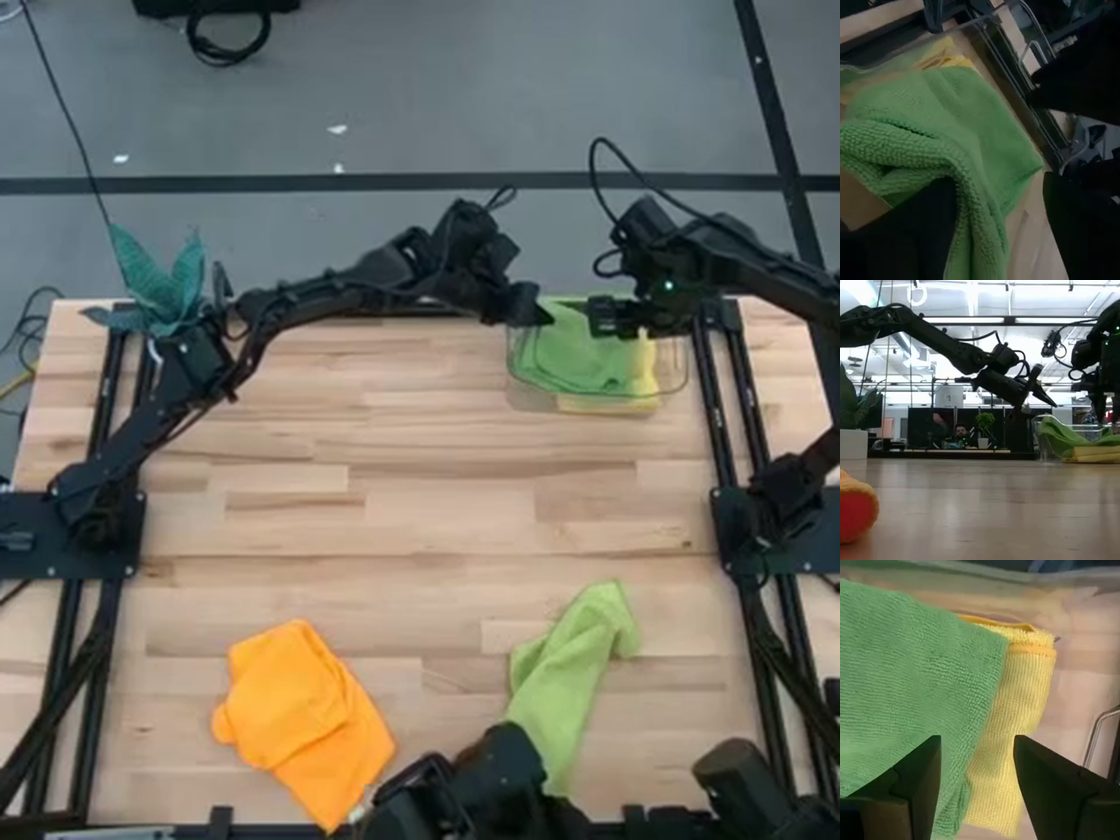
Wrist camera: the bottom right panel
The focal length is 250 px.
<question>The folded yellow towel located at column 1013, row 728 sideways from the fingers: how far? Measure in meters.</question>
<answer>Close to 0.030 m to the right.</answer>
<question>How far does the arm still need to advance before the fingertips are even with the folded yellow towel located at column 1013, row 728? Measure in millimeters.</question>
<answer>The folded yellow towel located at column 1013, row 728: 64 mm.</answer>
